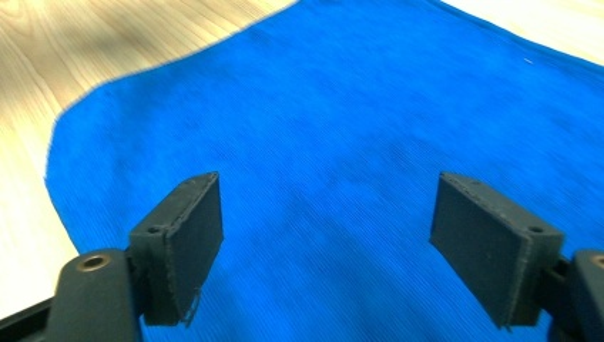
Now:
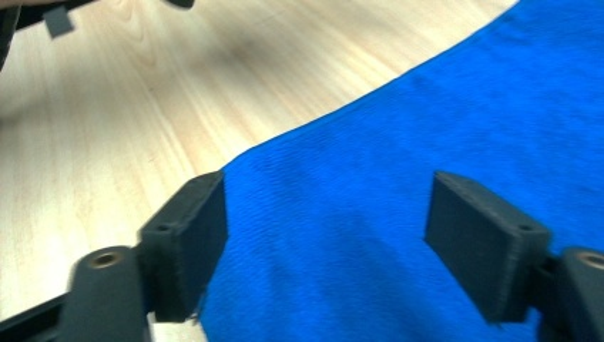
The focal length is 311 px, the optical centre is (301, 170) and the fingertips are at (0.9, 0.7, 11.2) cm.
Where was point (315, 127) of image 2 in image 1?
[166, 68]
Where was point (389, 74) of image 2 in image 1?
[231, 28]
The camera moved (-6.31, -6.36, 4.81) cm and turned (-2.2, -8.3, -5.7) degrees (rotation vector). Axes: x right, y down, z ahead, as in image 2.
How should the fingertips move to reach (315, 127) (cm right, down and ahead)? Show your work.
In image 1: (166, 68)
Lens distortion: small
Without the rotation = (166, 68) rotated by (2.2, 8.3, 5.7) degrees = (226, 49)
Parallax in x = 226 - 315 = -89 px
Pixels from centre = 226 - 301 = -75 px
Depth = (focal length * move right - pixels from centre * move ahead) / parallax = (311 * (-6.31) - (-75) * 4.81) / (-89) = (-1962.41 - (-360.75)) / (-89) = -1601.66 / (-89) = 18.0 cm
Right of the camera = (x - centre x) * depth / focal length = (315 - 301) * 18.0 / 311 = 0.8 cm
Down from the camera = (y - centre y) * depth / focal length = (127 - 170) * 18.0 / 311 = -2.5 cm
Offset = (right, down, depth) - fingertips = (0.8, -2.5, 18.0) - (0.9, 0.7, 11.2) = (-0.1, -3.2, 6.8) cm
Would closing now pinch that exact spot? no
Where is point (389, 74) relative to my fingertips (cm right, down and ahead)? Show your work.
In image 1: (231, 28)
Lens distortion: small
Without the rotation = (231, 28) rotated by (2.2, 8.3, 5.7) degrees = (291, 12)
Parallax in x = 291 - 389 = -98 px
Pixels from centre = 291 - 301 = -10 px
Depth = (focal length * move right - pixels from centre * move ahead) / parallax = (311 * (-6.31) - (-10) * 4.81) / (-98) = (-1962.41 - (-48.1)) / (-98) = -1914.31 / (-98) = 19.5 cm
Right of the camera = (x - centre x) * depth / focal length = (389 - 301) * 19.5 / 311 = 5.5 cm
Down from the camera = (y - centre y) * depth / focal length = (74 - 170) * 19.5 / 311 = -6.0 cm
Offset = (right, down, depth) - fingertips = (5.5, -6.0, 19.5) - (0.9, 0.7, 11.2) = (4.6, -6.7, 8.3) cm
Would closing now pinch that exact spot? no
